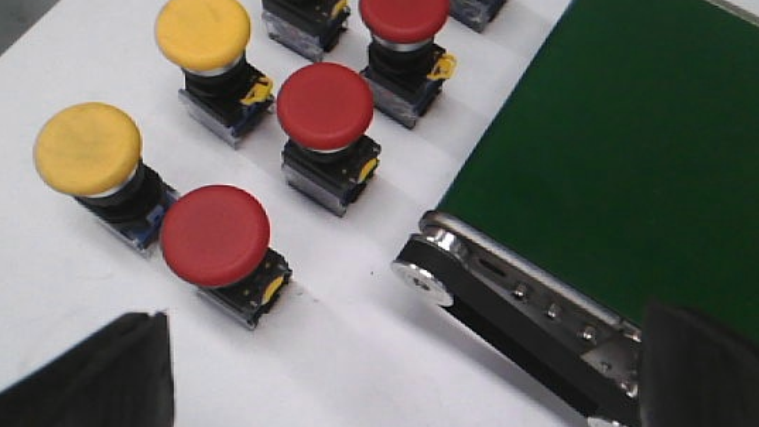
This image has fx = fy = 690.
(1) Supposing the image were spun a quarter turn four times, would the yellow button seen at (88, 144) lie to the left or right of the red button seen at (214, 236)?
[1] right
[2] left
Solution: 2
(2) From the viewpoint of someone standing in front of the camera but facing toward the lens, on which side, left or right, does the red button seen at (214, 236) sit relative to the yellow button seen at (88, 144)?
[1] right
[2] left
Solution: 2
